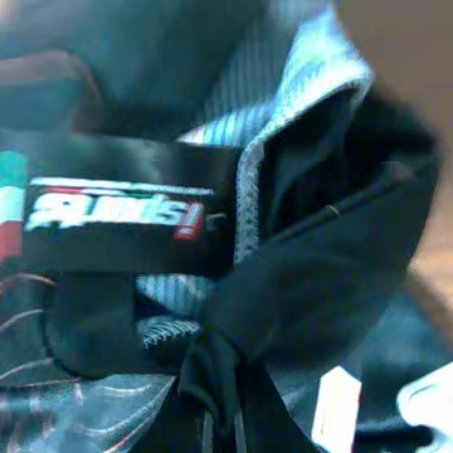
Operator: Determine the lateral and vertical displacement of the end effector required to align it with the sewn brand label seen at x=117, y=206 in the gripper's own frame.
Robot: The in-plane displacement from the gripper axis to the sewn brand label seen at x=117, y=206 amounts to 1.3 inches left and 0.8 inches up.
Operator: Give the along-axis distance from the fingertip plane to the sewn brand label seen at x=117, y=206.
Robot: The forward offset of the sewn brand label seen at x=117, y=206 from the gripper's fingertips along the tool axis is 2.1 inches.
